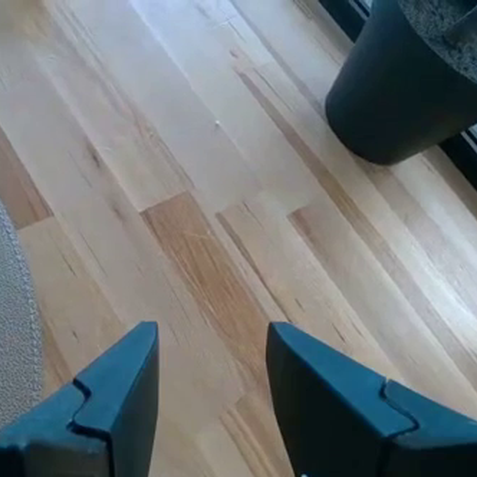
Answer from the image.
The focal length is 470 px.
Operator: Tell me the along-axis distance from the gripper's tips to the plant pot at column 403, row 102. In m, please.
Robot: 0.220 meters
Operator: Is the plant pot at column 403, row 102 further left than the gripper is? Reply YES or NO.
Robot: NO
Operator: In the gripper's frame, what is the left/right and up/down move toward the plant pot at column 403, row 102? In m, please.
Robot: 0.136 meters to the right and 0.046 meters up
